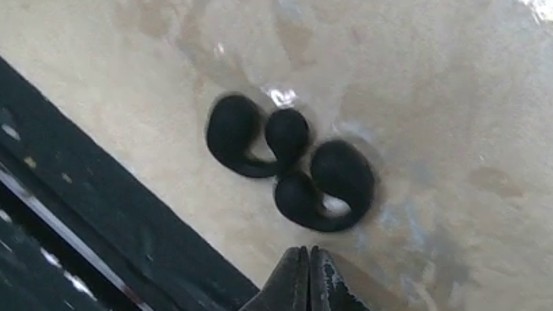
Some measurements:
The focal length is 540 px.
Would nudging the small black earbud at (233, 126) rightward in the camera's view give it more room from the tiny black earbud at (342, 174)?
no
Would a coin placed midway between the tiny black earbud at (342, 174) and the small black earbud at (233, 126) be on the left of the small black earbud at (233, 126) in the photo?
no
